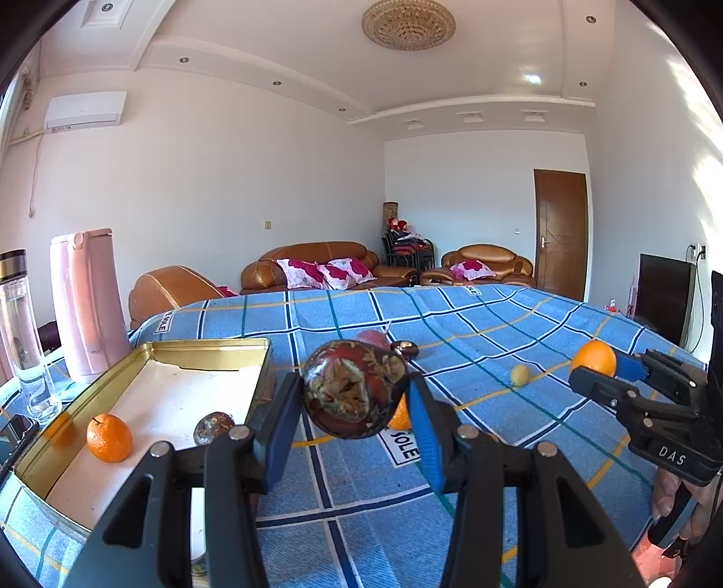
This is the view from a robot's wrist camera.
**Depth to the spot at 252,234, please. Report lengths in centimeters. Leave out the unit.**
274.7

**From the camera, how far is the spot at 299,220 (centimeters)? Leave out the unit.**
322.5

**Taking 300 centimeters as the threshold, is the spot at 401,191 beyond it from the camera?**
Yes

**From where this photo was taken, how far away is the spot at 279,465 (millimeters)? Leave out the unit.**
77

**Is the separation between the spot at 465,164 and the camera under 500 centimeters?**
Yes

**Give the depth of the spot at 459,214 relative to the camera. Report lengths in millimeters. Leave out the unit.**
4002

